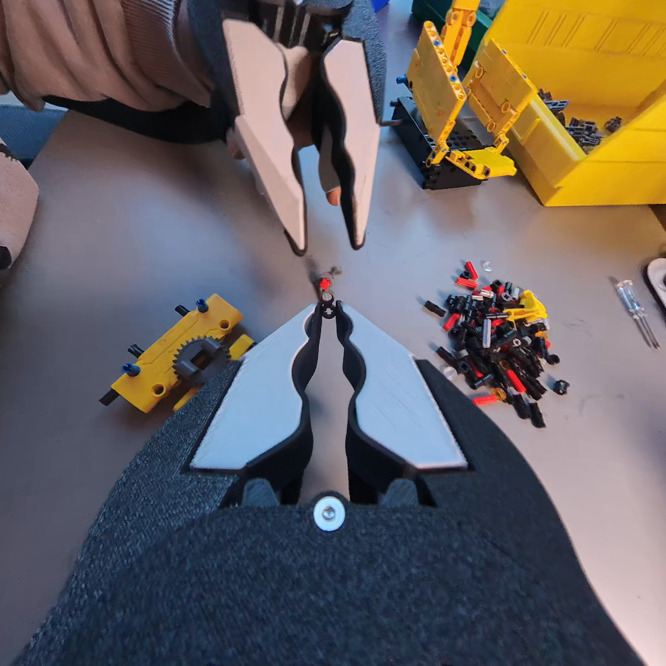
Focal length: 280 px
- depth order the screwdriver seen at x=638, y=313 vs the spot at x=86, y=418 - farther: screwdriver seen at x=638, y=313
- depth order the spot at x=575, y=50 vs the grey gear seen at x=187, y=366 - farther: spot at x=575, y=50
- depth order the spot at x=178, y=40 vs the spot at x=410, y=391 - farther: spot at x=178, y=40
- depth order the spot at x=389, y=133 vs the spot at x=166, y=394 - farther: spot at x=389, y=133
